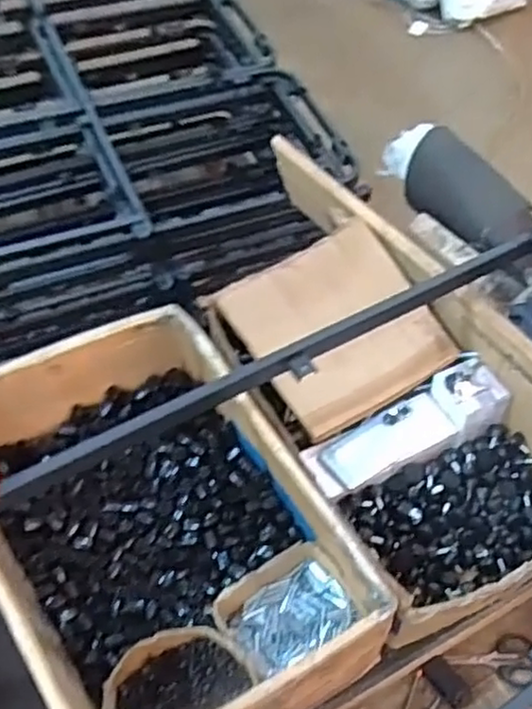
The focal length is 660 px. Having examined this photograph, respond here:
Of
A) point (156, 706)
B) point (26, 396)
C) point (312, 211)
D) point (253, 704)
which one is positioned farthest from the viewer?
point (312, 211)

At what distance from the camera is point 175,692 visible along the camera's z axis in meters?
0.714

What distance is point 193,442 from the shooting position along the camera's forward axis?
0.933 m

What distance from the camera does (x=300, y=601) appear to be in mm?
791

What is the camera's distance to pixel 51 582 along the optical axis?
2.719ft

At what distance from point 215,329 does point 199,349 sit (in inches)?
3.64

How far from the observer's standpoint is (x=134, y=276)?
1664 mm

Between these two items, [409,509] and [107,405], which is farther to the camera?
[107,405]

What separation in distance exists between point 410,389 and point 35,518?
0.528 metres

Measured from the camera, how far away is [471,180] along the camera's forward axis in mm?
1102

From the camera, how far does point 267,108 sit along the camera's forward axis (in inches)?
83.28

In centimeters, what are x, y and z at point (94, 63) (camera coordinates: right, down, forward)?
(-46.0, -77.1, 227.7)

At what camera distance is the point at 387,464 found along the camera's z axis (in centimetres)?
88.1

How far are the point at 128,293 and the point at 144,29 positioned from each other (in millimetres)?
998

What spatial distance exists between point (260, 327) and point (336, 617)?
41.6 centimetres

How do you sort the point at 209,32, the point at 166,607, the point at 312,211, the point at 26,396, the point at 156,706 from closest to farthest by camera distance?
the point at 156,706, the point at 166,607, the point at 26,396, the point at 312,211, the point at 209,32

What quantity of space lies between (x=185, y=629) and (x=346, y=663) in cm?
20.3

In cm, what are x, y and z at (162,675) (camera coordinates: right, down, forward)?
(-12.6, 37.5, 73.3)

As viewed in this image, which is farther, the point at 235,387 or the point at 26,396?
the point at 26,396

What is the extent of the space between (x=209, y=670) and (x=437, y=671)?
0.300 metres

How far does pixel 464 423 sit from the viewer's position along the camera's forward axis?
2.946ft

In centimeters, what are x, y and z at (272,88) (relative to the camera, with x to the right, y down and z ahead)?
(3.8, -64.6, 197.8)

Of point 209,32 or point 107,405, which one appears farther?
point 209,32
